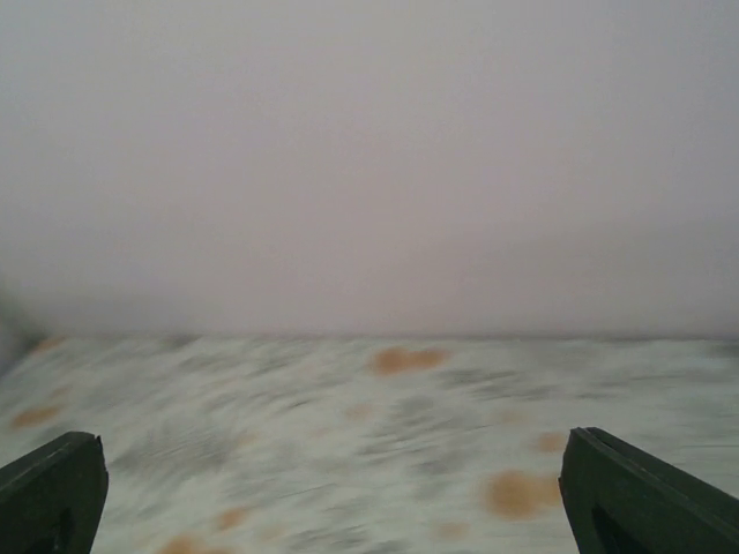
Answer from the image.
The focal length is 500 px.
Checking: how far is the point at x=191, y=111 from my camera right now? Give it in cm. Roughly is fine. 42cm
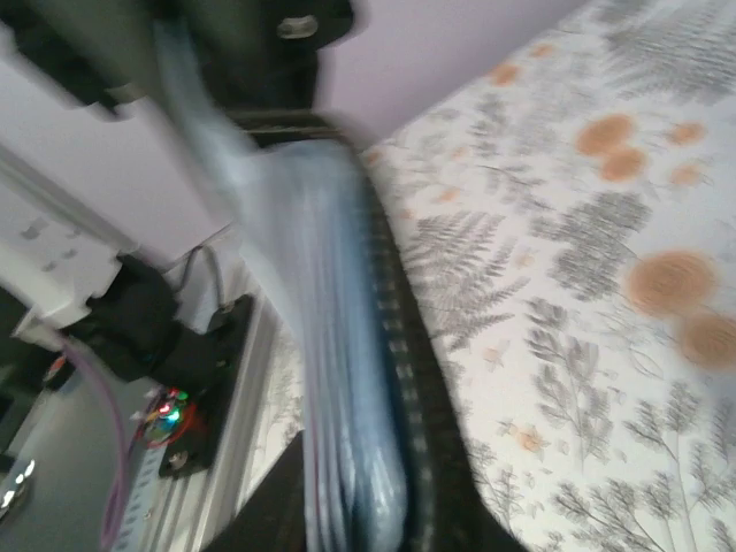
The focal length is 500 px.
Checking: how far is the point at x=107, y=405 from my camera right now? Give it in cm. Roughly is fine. 62cm
